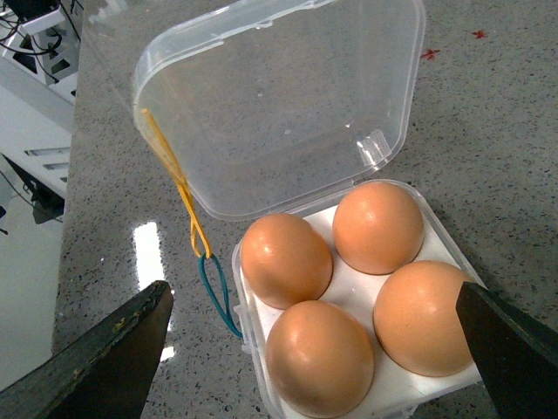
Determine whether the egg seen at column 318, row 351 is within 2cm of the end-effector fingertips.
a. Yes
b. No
b

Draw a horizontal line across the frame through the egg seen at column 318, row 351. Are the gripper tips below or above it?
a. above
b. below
a

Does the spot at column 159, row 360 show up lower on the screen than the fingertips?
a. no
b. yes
b

